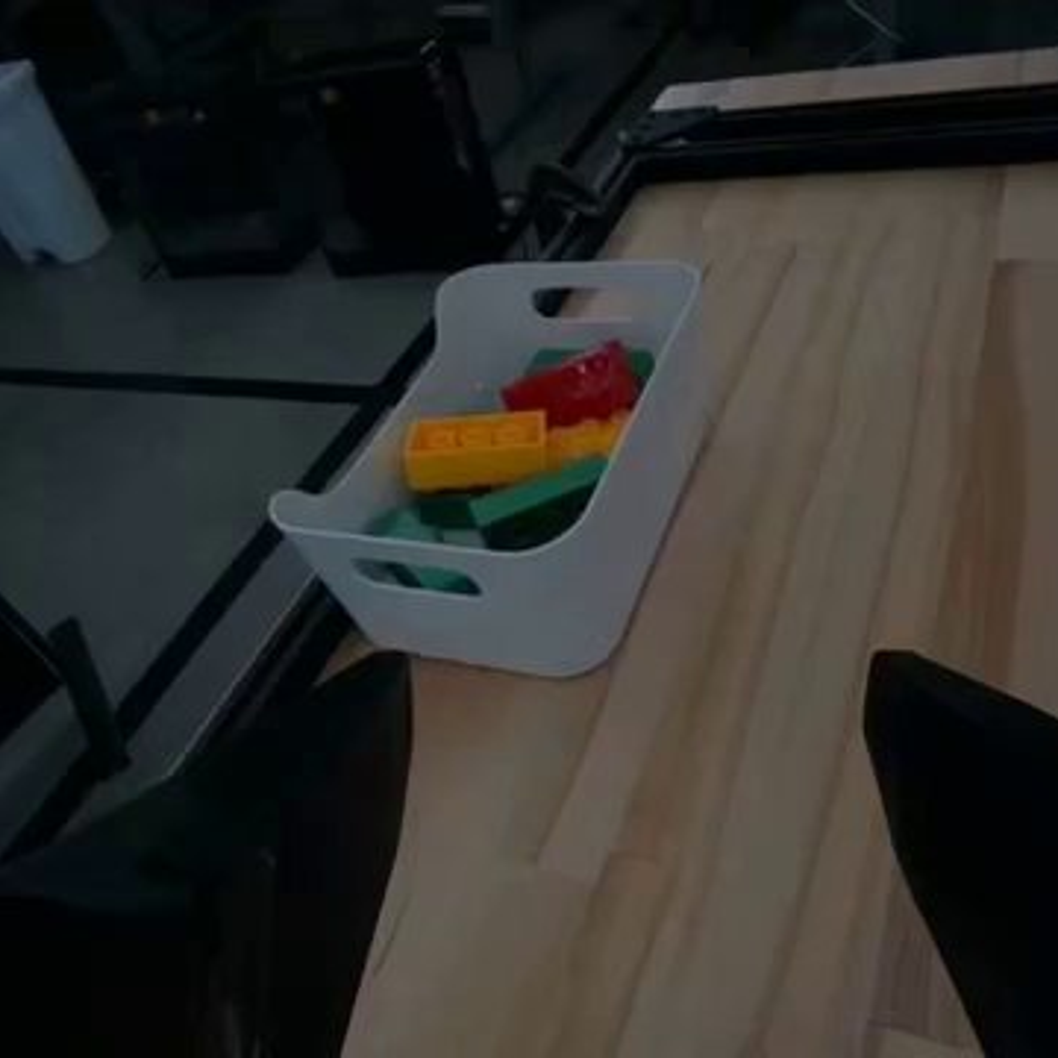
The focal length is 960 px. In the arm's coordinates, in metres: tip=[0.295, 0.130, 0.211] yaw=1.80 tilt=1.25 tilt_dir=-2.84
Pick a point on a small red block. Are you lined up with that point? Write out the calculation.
Small red block: pixel (577, 392)
Spot straight below the gripper: below the image
Offset right in the image ≈ -0.040 m
Offset up in the image ≈ 0.333 m
Image right, in the arm's axes = (cos(yaw), sin(yaw)) = (cos(1.80), sin(1.80)) = (-0.227, 0.974)
Image up, in the arm's axes = (-sin(yaw), cos(yaw)) = (-0.974, -0.227)
Move = offset right × image right + offset up × image up = -0.040 × (-0.227, 0.974) + 0.333 × (-0.974, -0.227) = (-0.315, -0.115) m
New position = tip + move = (0.295, 0.130) + (-0.315, -0.115) = (-0.020, 0.015) m
Length of the move = √((-0.315)² + (-0.115)²) = 0.335 m
Lined up (within 0.02 m)? 0.335 ≥ 0.02, so no
